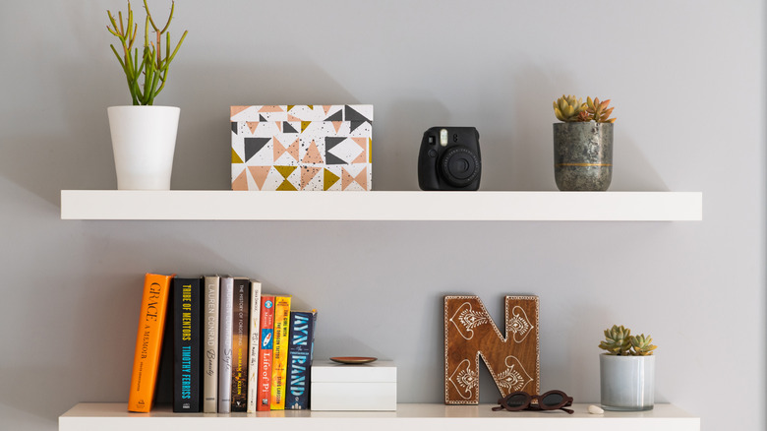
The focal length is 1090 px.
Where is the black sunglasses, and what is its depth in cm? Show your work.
Location: (541, 402)
Edges: (493, 407), (571, 400)
Size in pixels = sqrt((571 - 493)**2 + (407 - 400)**2) = 78 px
Physical size ~ 14.4 cm
Depth = focal length * physical size / size in pixels = 1090 * 14.4 / 78 = 201.2 cm
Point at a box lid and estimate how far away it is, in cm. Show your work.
Location: (354, 372)
Edges: (312, 372), (396, 372)
Size in pixels = 396 - 312 = 84 px
Physical size ~ 15.4 cm
Depth = focal length * physical size / size in pixels = 1090 * 15.4 / 84 = 199.8 cm
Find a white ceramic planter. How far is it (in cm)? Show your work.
Location: (144, 146)
Edges: (144, 106), (144, 189)
Size in pixels = 189 - 106 = 83 px
Physical size ~ 14.7 cm
Depth = focal length * physical size / size in pixels = 1090 * 14.7 / 83 = 193.0 cm
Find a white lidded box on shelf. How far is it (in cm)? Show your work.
Location: (354, 386)
Edges: (312, 386), (396, 387)
Size in pixels = sqrt((396 - 312)**2 + (387 - 386)**2) = 84 px
Physical size ~ 15.3 cm
Depth = focal length * physical size / size in pixels = 1090 * 15.3 / 84 = 198.5 cm
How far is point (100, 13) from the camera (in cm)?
206.8
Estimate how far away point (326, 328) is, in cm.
207.6
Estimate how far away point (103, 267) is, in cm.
206.7
